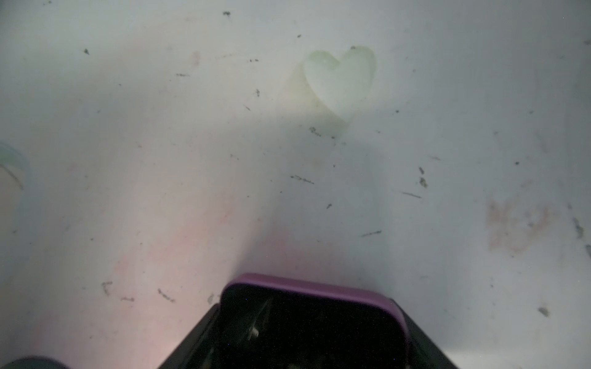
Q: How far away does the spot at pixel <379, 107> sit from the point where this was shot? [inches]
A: Looks like 3.8 inches.
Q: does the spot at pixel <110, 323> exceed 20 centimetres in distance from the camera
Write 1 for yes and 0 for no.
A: 0
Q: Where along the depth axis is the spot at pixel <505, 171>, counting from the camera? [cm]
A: Estimated at 9.4 centimetres.
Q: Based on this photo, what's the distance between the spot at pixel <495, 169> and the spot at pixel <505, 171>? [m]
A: Roughly 0.005 metres in a straight line.
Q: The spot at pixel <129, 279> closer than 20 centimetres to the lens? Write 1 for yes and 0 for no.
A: 1
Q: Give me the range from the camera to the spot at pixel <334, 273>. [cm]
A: Depth: 9.7 centimetres.
